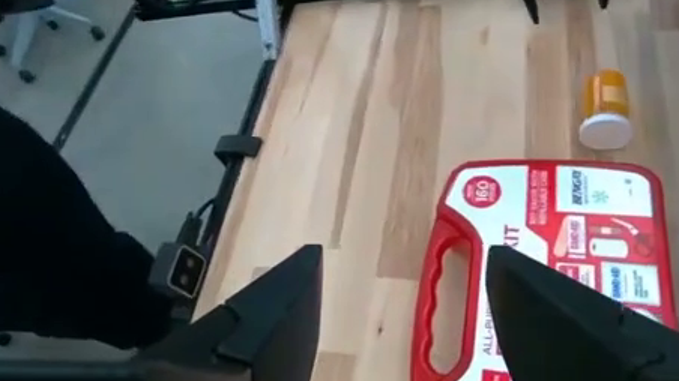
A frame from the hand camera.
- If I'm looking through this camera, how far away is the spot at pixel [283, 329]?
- approximately 2.8 inches
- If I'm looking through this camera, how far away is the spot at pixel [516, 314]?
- approximately 3.5 inches
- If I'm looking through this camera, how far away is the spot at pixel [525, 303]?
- approximately 3.3 inches
